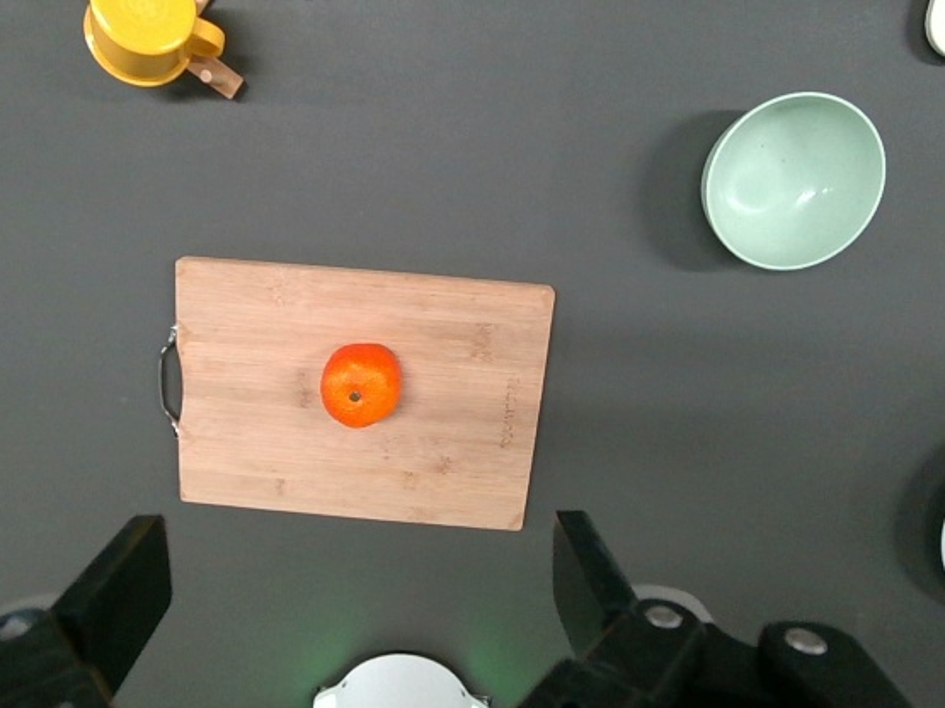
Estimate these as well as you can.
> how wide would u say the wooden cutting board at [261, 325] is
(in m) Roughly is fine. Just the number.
0.33
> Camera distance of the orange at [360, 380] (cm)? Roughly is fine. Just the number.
54
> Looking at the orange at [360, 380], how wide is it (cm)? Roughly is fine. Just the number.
7
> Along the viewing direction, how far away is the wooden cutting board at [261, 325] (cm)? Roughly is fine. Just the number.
59
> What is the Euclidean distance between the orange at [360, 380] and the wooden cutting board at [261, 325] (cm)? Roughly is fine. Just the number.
11
